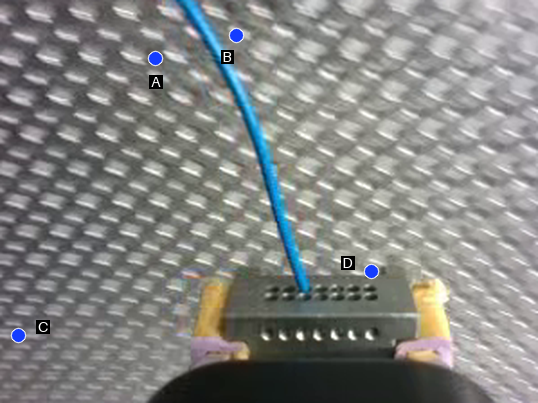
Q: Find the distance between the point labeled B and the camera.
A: Depth: 23.9 centimetres.
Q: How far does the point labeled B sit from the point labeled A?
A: My estimate is 3.9 centimetres.
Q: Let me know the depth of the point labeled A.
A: About 25.0 centimetres from the camera.
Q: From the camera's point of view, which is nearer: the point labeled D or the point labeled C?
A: The point labeled D is closer.
